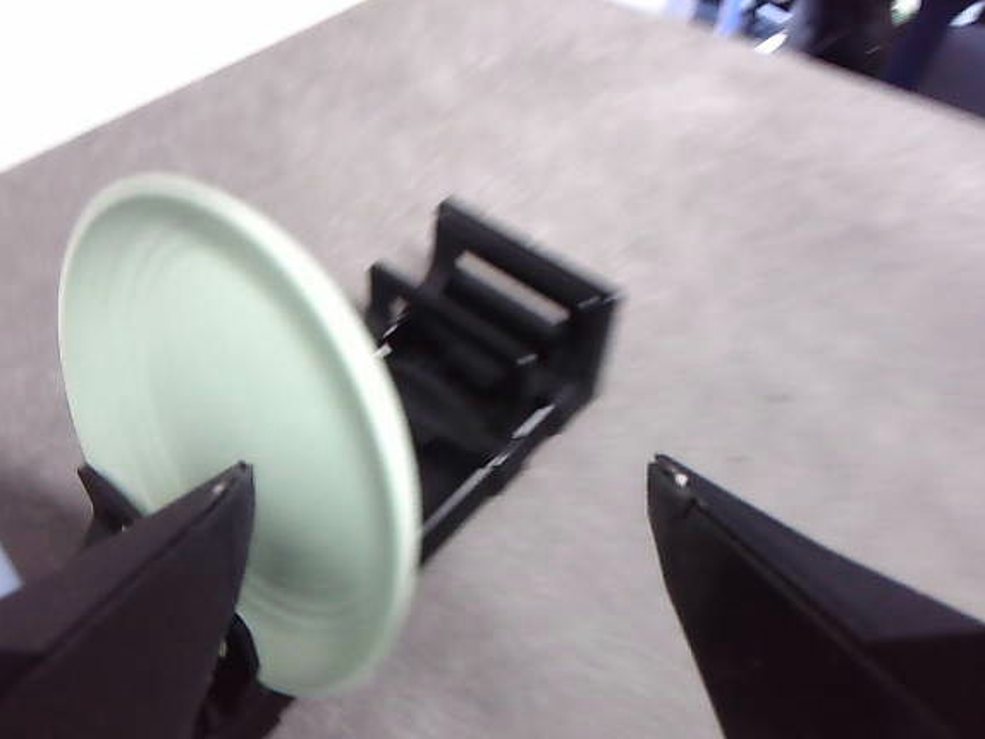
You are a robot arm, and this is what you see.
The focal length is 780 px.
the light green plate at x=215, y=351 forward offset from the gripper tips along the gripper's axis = 6.8 inches
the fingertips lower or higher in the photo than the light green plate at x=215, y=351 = Lower
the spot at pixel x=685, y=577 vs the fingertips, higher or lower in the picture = Lower
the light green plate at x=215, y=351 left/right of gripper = Left
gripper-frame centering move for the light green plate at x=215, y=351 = 3.7 inches to the left; 1.8 inches down
